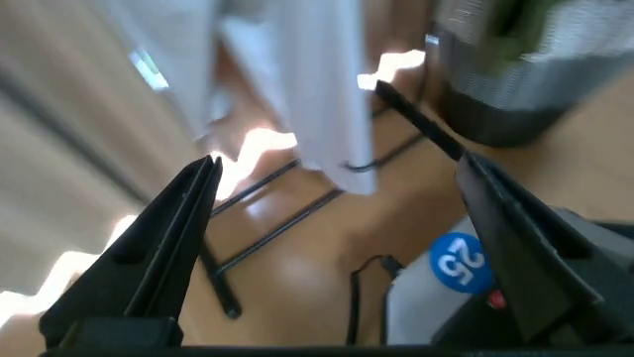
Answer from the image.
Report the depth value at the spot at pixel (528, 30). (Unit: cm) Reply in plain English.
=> It's about 64.2 cm away.
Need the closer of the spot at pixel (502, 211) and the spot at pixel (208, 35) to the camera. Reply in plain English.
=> The nearer one is the spot at pixel (502, 211).
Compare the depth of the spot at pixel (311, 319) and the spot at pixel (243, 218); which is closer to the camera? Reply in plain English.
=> That's the spot at pixel (311, 319).
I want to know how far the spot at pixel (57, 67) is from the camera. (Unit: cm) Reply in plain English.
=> That's 55.1 cm.
